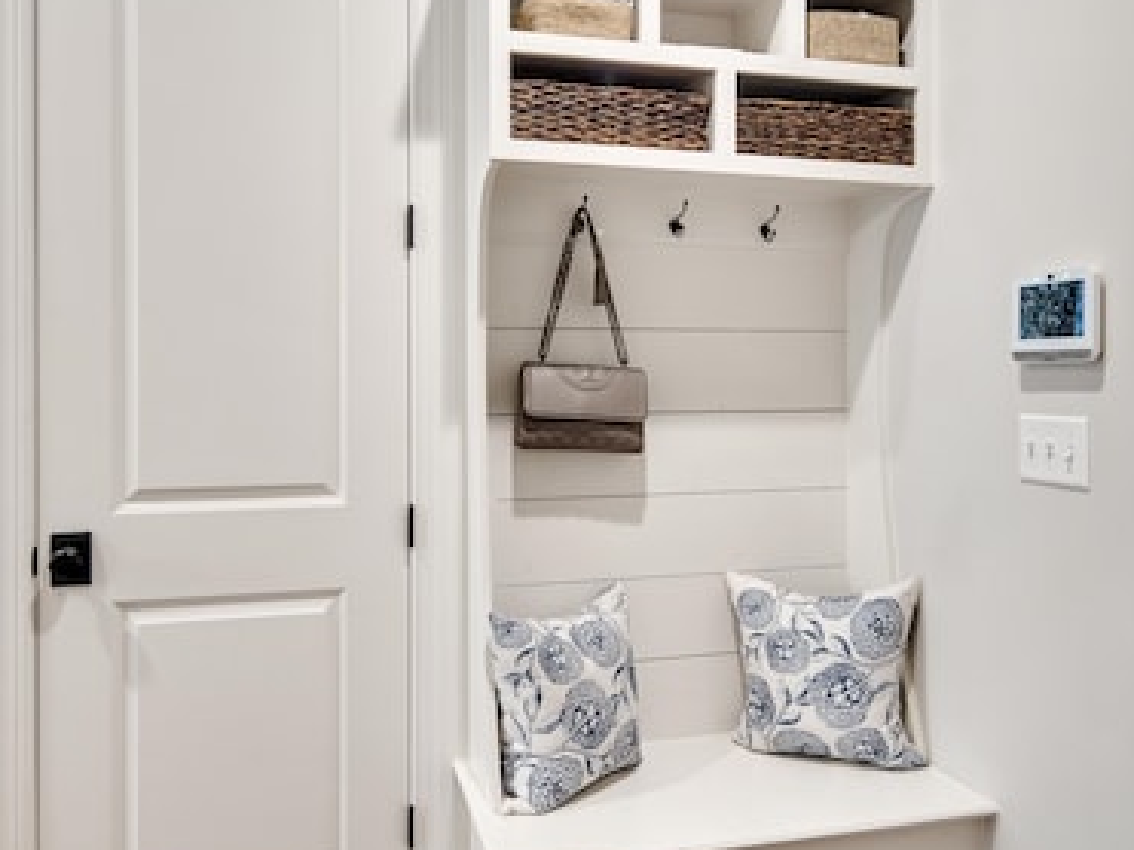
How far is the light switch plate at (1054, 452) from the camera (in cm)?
164.1
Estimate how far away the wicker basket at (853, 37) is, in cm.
194.2
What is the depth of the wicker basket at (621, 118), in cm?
180.6
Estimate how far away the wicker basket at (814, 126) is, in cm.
192.7
